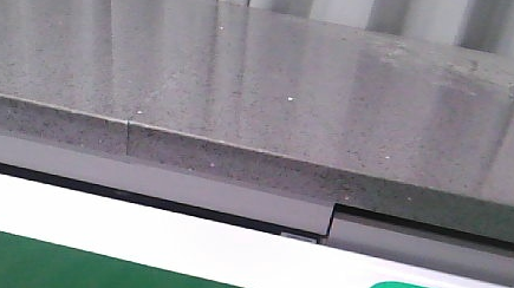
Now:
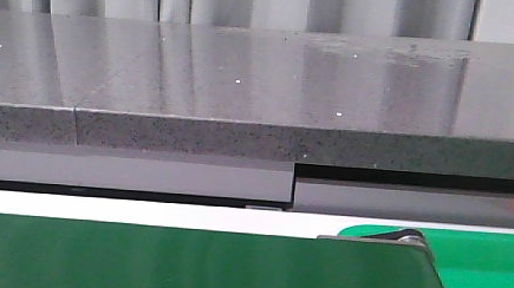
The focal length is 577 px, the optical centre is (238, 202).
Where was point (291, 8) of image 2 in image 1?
[354, 6]
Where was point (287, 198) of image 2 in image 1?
[323, 231]
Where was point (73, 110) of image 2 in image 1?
[127, 123]
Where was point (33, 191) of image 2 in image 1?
[79, 190]
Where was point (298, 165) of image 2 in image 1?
[338, 205]
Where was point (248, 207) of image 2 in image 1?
[284, 234]
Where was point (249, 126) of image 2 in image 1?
[296, 162]
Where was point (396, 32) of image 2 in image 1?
[460, 38]
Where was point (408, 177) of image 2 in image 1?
[446, 230]
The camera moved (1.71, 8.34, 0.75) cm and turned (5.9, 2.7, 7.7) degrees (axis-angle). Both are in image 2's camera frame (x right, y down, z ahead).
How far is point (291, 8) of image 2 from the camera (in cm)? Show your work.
Match in image 1: (354, 6)
Lens distortion: small
Corrected for the turn = (354, 6) rotated by (-5.9, -2.7, -7.7) degrees = (301, 60)
Disparity in y = 60 - 8 = 52 px
Pixels from centre = 60 - 202 = -142 px
Depth = (focal length * move down - pixels from centre * move ahead) / disparity = (577 * 8.34 - (-142) * 0.75) / 52 = (4812.18 - (-106.5)) / 52 = 4918.68 / 52 = 94.6 cm
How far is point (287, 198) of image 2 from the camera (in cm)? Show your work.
Match in image 1: (323, 231)
Lens distortion: small
Corrected for the turn = (323, 231) rotated by (-5.9, -2.7, -7.7) degrees = (303, 281)
Disparity in y = 281 - 198 = 83 px
Pixels from centre = 281 - 202 = 79 px
Depth = (focal length * move down - pixels from centre * move ahead) / disparity = (577 * 8.34 - 79 * 0.75) / 83 = (4812.18 - 59.25) / 83 = 4752.93 / 83 = 57.3 cm
